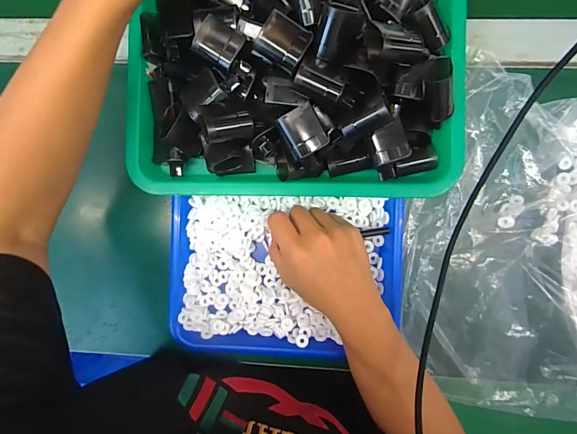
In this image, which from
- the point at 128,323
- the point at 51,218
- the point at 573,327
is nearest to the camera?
the point at 51,218

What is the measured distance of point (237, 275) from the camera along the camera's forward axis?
0.395 metres

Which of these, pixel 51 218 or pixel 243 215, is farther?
pixel 243 215

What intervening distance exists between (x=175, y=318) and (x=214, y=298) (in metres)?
0.046

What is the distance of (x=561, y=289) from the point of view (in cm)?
36.7

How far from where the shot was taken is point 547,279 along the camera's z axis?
1.213 ft

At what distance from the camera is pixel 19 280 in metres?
0.251

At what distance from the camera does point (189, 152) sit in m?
0.373

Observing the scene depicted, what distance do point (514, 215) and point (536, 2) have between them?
266mm

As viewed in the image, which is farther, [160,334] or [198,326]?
[160,334]

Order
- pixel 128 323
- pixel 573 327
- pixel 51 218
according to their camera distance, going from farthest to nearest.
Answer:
pixel 128 323, pixel 573 327, pixel 51 218

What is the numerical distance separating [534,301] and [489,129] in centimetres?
18.9

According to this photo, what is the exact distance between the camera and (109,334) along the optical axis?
0.420 meters

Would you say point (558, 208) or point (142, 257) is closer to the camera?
point (558, 208)

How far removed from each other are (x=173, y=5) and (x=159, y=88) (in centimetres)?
7.8

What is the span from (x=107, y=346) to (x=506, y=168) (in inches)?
19.33

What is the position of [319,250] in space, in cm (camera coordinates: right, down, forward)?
(2.8, 3.0, 31.7)

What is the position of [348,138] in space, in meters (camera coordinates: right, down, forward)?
(0.053, -0.069, 0.312)

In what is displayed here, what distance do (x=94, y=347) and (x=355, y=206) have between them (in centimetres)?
34.9

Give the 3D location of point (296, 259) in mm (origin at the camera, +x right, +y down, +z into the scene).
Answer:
(7, 39, 318)

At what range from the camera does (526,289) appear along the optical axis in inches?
14.30

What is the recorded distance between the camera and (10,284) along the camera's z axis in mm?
246

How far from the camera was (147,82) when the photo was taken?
35.8 cm
